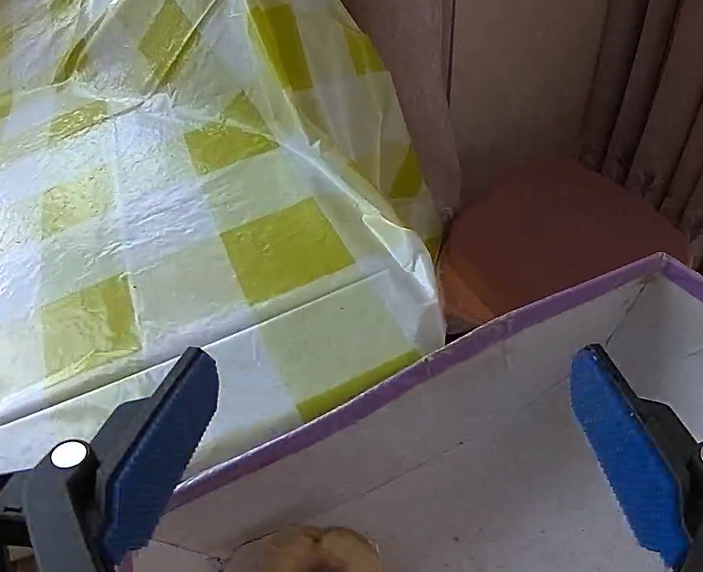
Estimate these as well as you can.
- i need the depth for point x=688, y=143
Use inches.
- 22.2 inches or so.
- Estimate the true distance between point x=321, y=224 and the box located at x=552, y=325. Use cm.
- That's roughly 13.2 centimetres.
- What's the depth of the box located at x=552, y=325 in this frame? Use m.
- Maybe 0.232 metres.
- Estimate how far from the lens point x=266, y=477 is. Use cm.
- I'd estimate 20.1 centimetres.
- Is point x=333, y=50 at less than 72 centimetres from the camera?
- yes
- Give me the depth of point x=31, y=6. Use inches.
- 17.2 inches from the camera.
